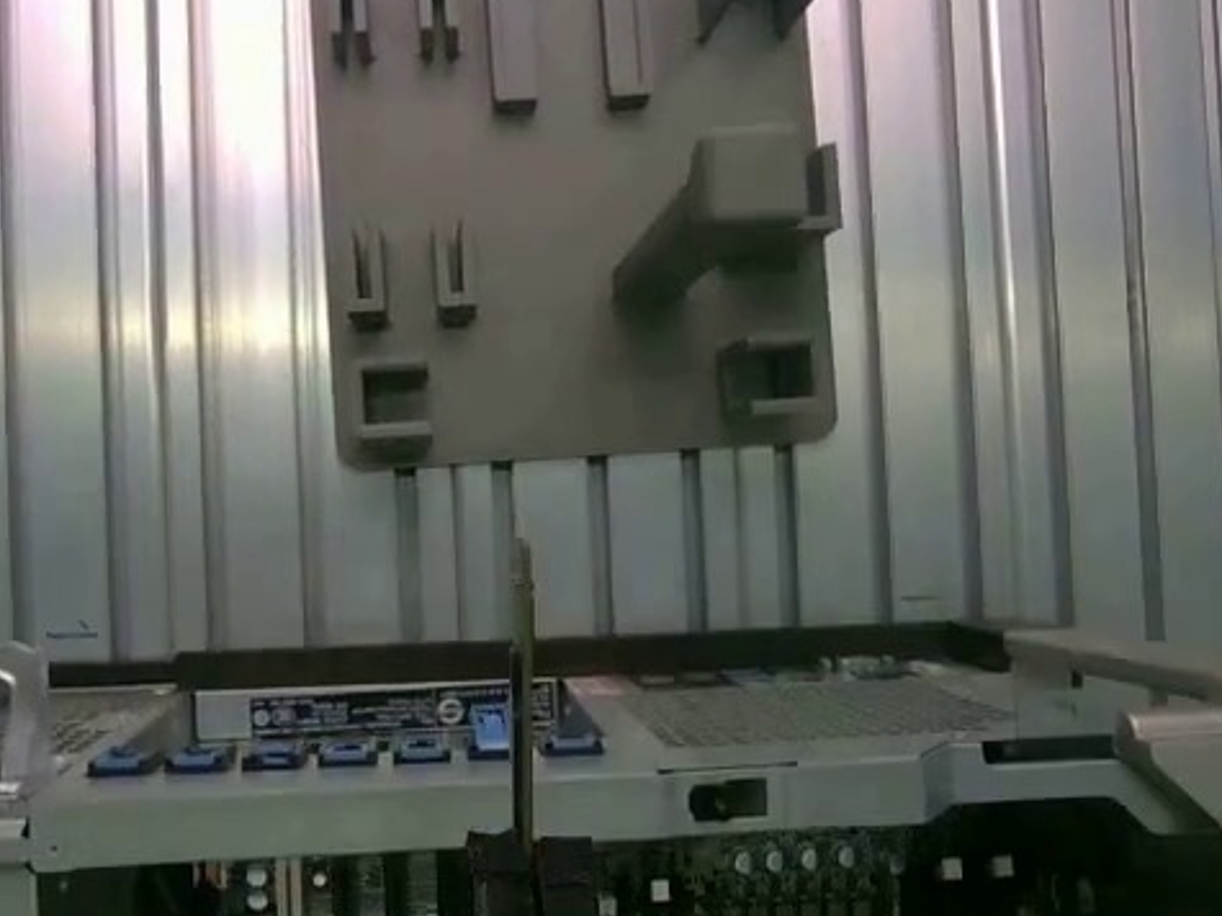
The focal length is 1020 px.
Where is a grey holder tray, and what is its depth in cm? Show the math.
Position in the image: (580, 181)
Edges: (324, 203), (838, 172)
Span in the image = √((838 − 324)² + (203 − 172)²) = 515 px
True span ≈ 20.2 cm
Distance = focal length × true span ÷ span in the image = 1020 × 20.2 ÷ 515 = 40.0 cm
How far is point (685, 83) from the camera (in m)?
0.42
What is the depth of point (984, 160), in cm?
43.6
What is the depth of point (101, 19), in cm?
42.5
